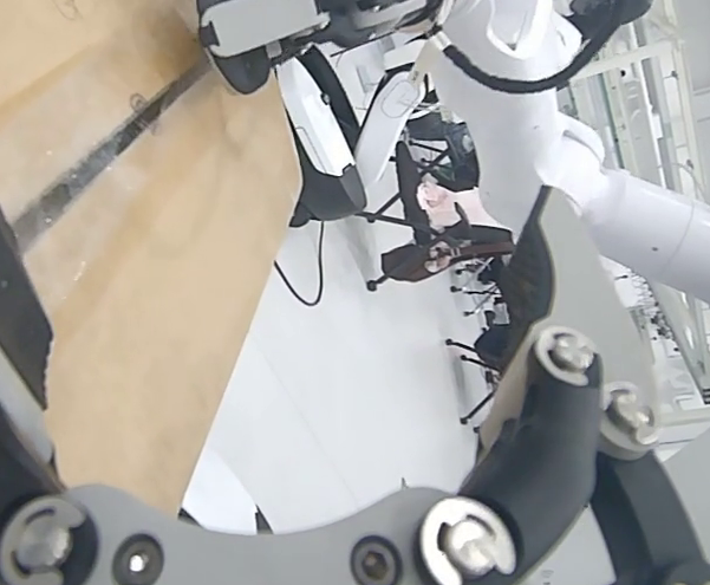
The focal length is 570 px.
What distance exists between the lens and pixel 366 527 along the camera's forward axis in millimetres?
70

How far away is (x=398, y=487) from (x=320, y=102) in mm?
1959

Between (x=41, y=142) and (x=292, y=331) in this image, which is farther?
(x=292, y=331)

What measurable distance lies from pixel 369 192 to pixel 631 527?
7.344 ft

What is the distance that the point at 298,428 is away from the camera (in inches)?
85.65

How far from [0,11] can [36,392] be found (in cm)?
13.1

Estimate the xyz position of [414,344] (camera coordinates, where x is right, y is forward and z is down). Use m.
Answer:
(0.364, 3.843, 0.316)

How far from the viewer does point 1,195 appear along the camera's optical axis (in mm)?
147

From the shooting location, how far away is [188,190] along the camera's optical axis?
0.24 m

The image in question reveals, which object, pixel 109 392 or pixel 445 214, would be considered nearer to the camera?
pixel 109 392

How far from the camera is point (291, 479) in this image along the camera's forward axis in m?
2.07

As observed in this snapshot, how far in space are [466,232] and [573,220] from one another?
2845 millimetres

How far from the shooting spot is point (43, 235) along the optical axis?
0.16 metres

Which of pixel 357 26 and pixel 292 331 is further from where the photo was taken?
pixel 292 331

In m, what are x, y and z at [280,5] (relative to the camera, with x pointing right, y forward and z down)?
(-0.028, 0.209, -0.114)

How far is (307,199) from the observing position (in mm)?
2120

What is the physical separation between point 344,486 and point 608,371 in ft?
8.16

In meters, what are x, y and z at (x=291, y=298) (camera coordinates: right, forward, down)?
(-0.249, 2.298, 0.026)

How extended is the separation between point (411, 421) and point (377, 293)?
2.452 feet

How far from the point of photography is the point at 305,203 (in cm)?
214.2

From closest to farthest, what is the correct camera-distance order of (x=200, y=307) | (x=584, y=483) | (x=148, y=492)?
1. (x=584, y=483)
2. (x=148, y=492)
3. (x=200, y=307)

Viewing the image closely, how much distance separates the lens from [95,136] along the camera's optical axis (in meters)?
0.19

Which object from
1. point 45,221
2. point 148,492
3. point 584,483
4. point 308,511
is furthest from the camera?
point 308,511
